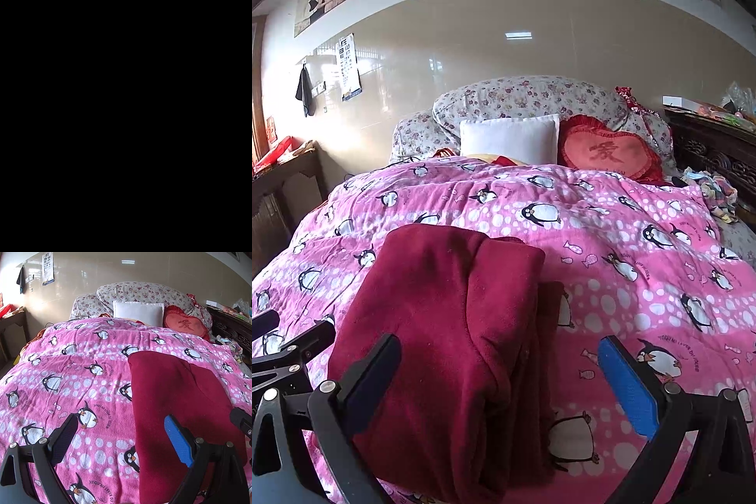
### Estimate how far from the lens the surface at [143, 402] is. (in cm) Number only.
15.9

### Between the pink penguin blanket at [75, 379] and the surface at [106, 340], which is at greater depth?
surface at [106, 340]

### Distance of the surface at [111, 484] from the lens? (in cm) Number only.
11.1

